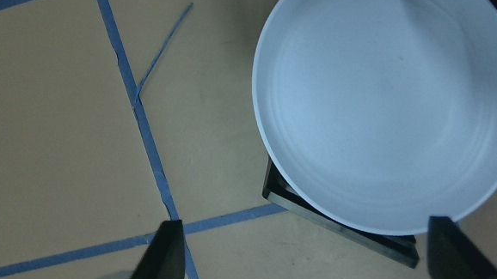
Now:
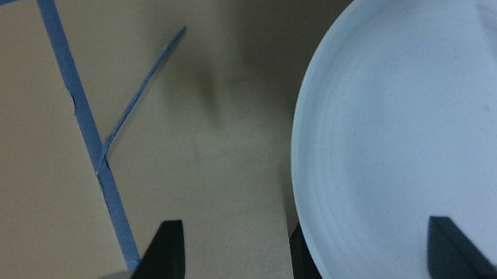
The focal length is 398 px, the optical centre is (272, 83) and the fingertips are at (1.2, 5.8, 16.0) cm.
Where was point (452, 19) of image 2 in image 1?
out of view
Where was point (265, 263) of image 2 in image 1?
[251, 175]
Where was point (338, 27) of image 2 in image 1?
out of view
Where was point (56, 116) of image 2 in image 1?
[105, 66]
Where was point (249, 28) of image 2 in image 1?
[237, 3]
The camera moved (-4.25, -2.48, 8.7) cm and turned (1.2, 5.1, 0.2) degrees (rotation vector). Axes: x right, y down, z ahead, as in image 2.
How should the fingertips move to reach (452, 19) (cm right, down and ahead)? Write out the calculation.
Match in image 1: out of view, so can't triangulate
Depth by eye: about 20.7 cm
Right of the camera = (x - centre x) * depth / focal length = (452 - 272) * 20.7 / 398 = 9.4 cm
Down from the camera = (y - centre y) * depth / focal length = (19 - 83) * 20.7 / 398 = -3.3 cm
Offset = (right, down, depth) - fingertips = (9.4, -3.3, 20.7) - (1.2, 5.8, 16.0) = (8.2, -9.1, 4.7) cm
If I closed now, would that point be between the fingertips? no
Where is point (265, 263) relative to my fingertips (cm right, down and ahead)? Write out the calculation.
Match in image 1: (251, 175)
Lens distortion: small
Without the rotation = (251, 175) rotated by (-1.2, -5.1, -0.2) degrees = (215, 185)
Disparity in y = 185 - 263 = -78 px
Pixels from centre = 185 - 83 = 102 px
Depth = (focal length * move down - pixels from centre * move ahead) / disparity = (398 * (-2.48) - 102 * 8.7) / (-78) = (-987.04 - 887.4) / (-78) = -1874.44 / (-78) = 24.0 cm
Right of the camera = (x - centre x) * depth / focal length = (265 - 272) * 24.0 / 398 = -0.4 cm
Down from the camera = (y - centre y) * depth / focal length = (263 - 83) * 24.0 / 398 = 10.9 cm
Offset = (right, down, depth) - fingertips = (-0.4, 10.9, 24.0) - (1.2, 5.8, 16.0) = (-1.6, 5.1, 8.0) cm
If I closed now, would that point be between the fingertips? no
